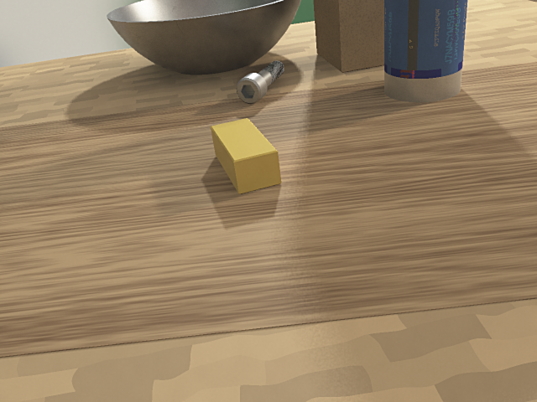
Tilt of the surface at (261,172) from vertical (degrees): 0
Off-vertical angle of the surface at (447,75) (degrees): 1
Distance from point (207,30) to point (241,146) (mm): 165
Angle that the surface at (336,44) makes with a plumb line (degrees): 0
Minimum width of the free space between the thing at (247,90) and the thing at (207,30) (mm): 26
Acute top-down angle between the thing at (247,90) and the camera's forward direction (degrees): 27
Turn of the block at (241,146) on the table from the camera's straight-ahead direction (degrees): 14
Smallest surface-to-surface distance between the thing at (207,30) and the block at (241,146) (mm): 127
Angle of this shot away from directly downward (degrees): 60
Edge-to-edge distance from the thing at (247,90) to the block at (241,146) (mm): 70
